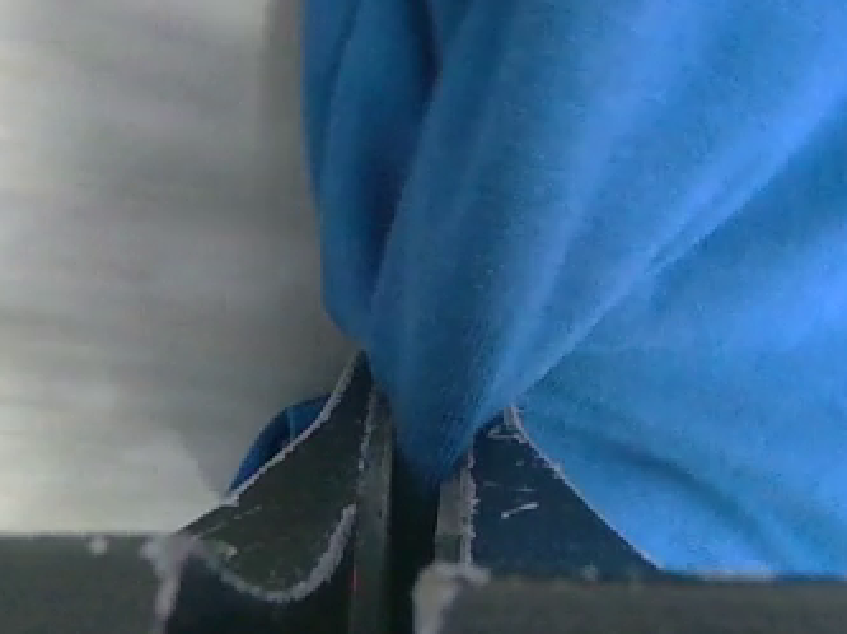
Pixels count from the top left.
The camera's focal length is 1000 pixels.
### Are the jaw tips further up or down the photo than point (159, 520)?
up

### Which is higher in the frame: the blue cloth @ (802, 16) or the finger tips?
the blue cloth @ (802, 16)

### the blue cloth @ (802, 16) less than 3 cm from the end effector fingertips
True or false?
false

